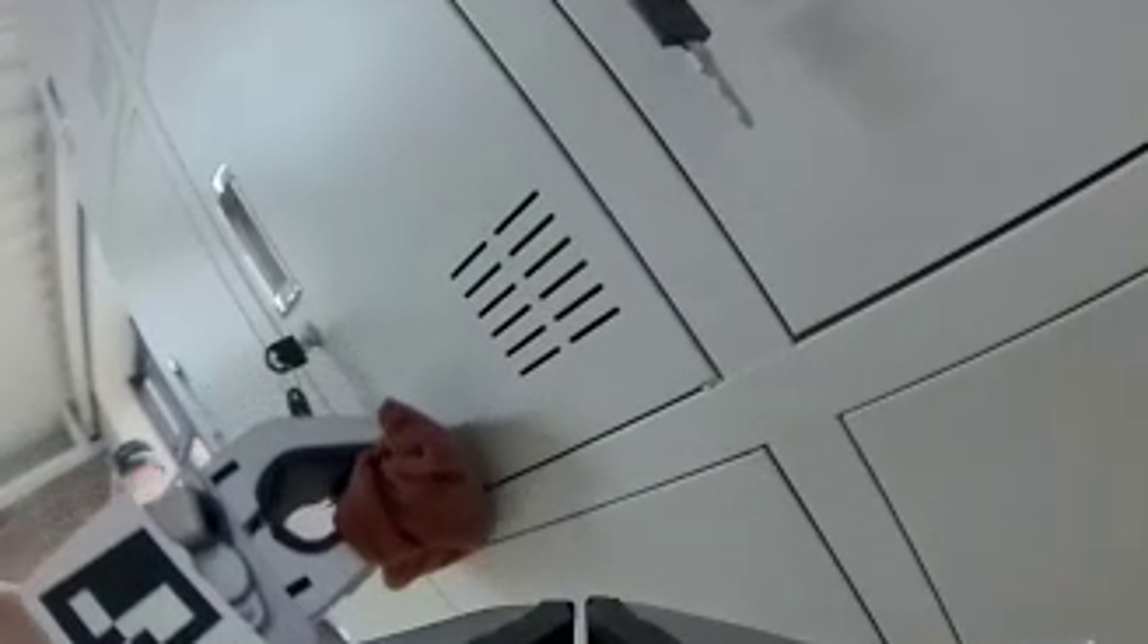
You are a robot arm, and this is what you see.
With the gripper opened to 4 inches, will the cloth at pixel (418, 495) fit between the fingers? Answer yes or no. yes
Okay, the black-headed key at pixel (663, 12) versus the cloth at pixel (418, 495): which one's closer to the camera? the black-headed key
